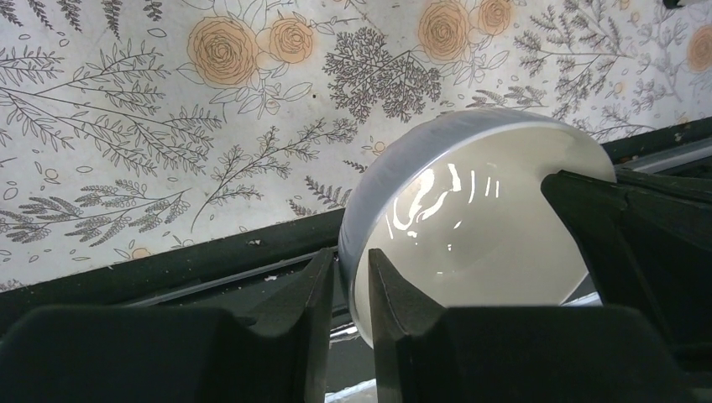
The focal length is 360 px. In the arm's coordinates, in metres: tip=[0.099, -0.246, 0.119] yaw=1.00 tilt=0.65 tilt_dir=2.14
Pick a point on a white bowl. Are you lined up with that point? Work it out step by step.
White bowl: pixel (448, 206)
Spot straight below the gripper: (305, 189)
Error right in the picture ≈ 0.058 m
Error up in the picture ≈ 0.008 m (measured parallel to the ground, though from here the point appears below the landing spot)
Picture right, in the arm's axes = (cos(yaw), sin(yaw)) = (cos(1.00), sin(1.00)) = (0.540, 0.841)
Picture up, in the arm's axes = (-sin(yaw), cos(yaw)) = (-0.841, 0.540)
Move = error right · picture right + error up · picture up = 0.058 · (0.540, 0.841) + 0.008 · (-0.841, 0.540) = (0.025, 0.053) m
Goal = tip + move = (0.099, -0.246) + (0.025, 0.053) = (0.124, -0.193) m
Length of the move = √(0.025² + 0.053²) = 0.059 m
Lined up (within 0.02 m)? 0.059 ≥ 0.02, so no
